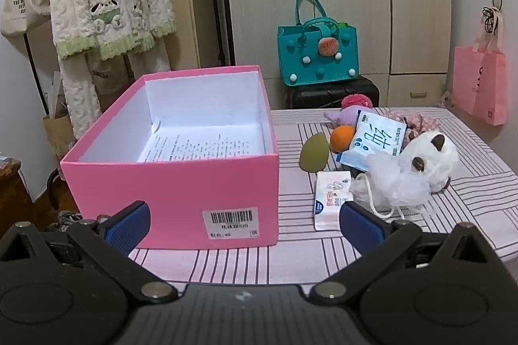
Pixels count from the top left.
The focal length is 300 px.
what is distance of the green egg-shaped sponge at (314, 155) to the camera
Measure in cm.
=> 38.5 centimeters from the camera.
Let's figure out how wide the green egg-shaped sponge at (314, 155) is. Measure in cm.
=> My estimate is 3.8 centimeters.
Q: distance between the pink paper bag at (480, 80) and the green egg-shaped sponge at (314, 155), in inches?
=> roughly 38.0 inches
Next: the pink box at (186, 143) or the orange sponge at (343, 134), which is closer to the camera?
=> The nearer one is the orange sponge.
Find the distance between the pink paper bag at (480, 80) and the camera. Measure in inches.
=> I'd say 33.4 inches.
